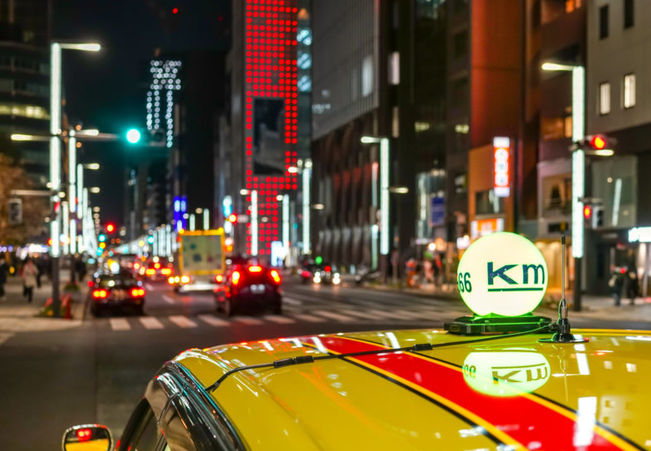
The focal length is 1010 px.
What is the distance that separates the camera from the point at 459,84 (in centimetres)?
6572

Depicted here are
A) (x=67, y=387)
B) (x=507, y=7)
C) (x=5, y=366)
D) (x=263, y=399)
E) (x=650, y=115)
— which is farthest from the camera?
(x=507, y=7)

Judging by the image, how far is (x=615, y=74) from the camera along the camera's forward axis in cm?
4287

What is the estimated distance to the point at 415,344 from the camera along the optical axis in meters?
2.85

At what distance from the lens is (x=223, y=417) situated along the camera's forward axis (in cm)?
214

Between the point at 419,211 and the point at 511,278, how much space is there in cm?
7606

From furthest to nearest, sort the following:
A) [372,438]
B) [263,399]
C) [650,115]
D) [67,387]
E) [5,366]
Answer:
[650,115] > [5,366] > [67,387] > [263,399] > [372,438]

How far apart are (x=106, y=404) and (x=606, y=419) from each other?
1102cm

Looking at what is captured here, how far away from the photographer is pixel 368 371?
7.84 feet

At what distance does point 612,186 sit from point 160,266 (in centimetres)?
4297

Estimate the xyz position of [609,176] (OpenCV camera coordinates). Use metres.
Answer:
(12.53, -2.17, 44.20)

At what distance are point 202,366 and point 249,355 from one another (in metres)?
0.14

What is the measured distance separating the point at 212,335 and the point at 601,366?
820 inches

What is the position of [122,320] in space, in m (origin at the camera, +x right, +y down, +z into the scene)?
(-5.90, 2.74, 29.33)

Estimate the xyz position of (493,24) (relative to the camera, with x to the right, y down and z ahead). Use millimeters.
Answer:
(10540, -12584, 62966)

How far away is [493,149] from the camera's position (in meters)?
57.0

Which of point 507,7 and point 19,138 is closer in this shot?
point 19,138

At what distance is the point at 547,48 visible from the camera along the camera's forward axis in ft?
166

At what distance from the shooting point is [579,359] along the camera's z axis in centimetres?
242

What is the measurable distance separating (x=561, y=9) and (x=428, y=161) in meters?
24.8

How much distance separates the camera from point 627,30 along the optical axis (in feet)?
138

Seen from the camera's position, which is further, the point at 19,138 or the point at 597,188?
the point at 597,188

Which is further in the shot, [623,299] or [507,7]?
[507,7]
